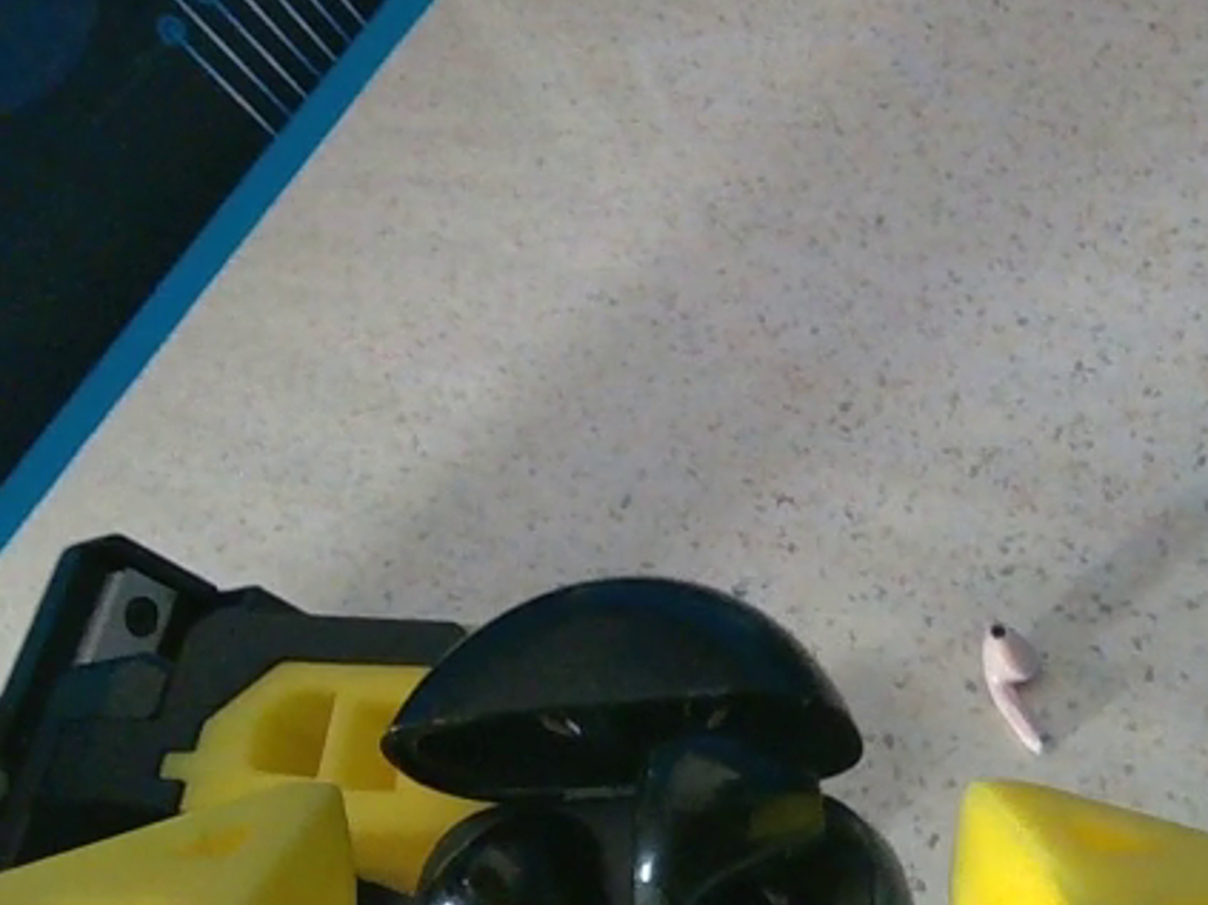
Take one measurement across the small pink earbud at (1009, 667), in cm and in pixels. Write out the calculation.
True size ≈ 2.7 cm
Endpoints: (1007, 625), (1014, 734)
Apparent size = √((1014 − 1007)² + (734 − 625)²) = 109 px
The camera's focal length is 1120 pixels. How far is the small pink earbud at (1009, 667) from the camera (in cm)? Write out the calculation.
Depth = focal length × true size / apparent size = 1120 × 2.7 / 109 = 27.7 cm
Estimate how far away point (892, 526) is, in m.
0.342
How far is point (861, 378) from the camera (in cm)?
38.2
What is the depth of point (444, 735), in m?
0.108
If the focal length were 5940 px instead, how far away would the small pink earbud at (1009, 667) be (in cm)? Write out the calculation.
Depth = focal length × true size / apparent size = 5940 × 2.7 / 109 = 147.1 cm
